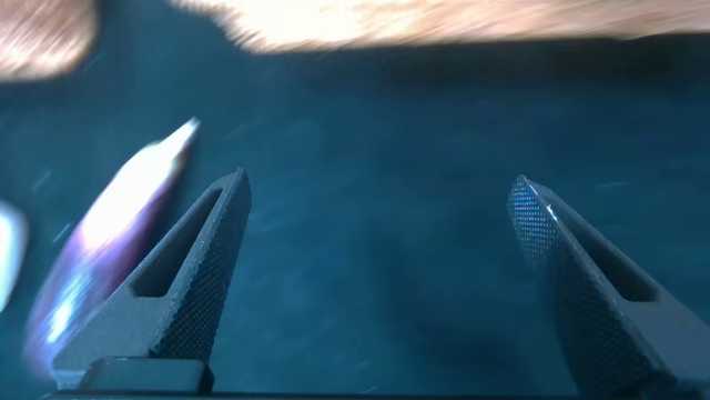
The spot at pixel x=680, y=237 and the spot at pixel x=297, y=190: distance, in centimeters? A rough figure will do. Approx. 21 cm
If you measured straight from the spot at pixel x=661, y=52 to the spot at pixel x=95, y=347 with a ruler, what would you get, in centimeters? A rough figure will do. Approx. 26 cm
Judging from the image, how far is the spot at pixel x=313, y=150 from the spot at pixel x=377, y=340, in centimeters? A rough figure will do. Approx. 12 cm
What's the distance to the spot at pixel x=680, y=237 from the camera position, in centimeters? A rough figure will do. Approx. 19 cm
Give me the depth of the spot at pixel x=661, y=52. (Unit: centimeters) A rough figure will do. Approx. 18 cm
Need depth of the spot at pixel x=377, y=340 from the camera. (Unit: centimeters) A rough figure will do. Approx. 22 cm
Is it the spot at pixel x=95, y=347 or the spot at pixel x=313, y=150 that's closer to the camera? The spot at pixel x=95, y=347
